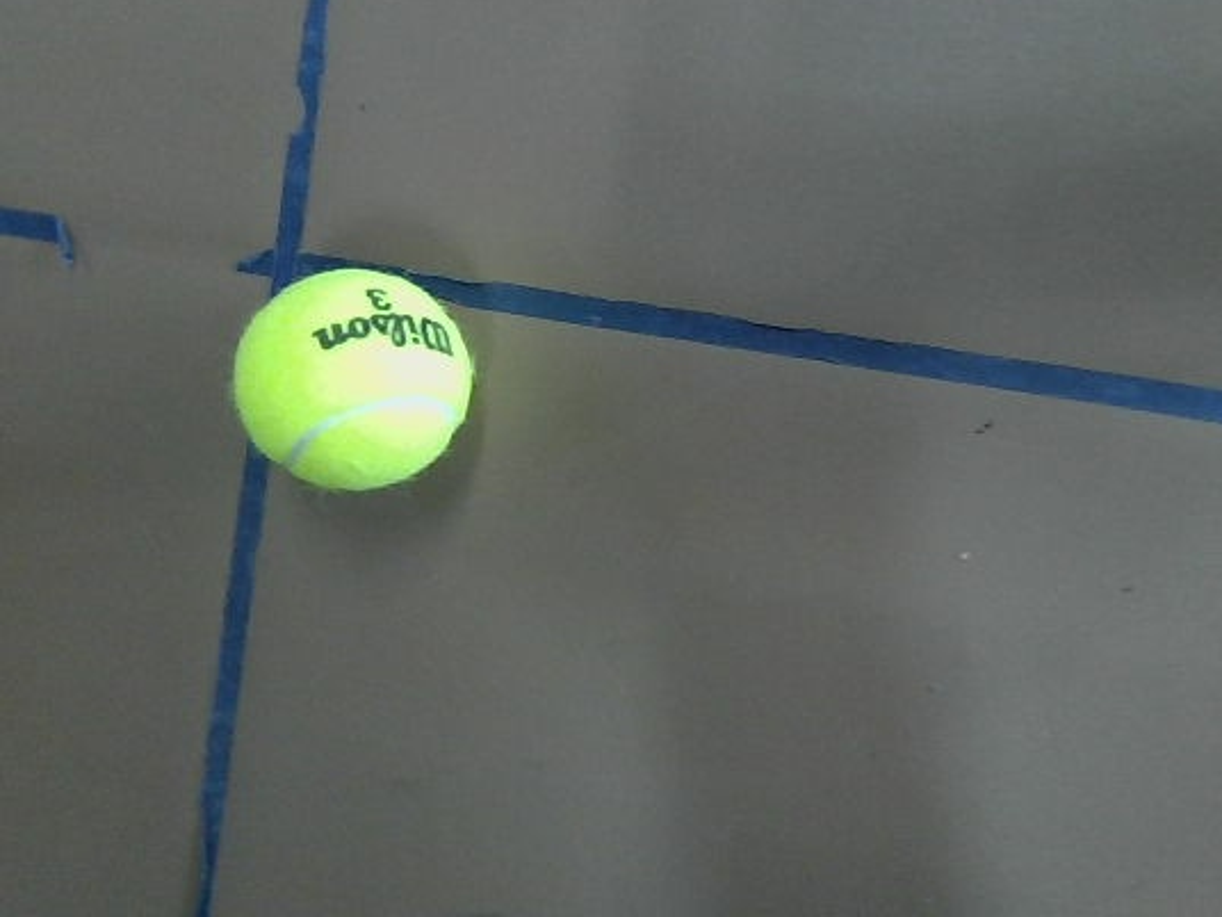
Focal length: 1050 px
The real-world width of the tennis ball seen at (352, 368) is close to 6.6 cm.
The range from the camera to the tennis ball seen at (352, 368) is 30.0 cm.
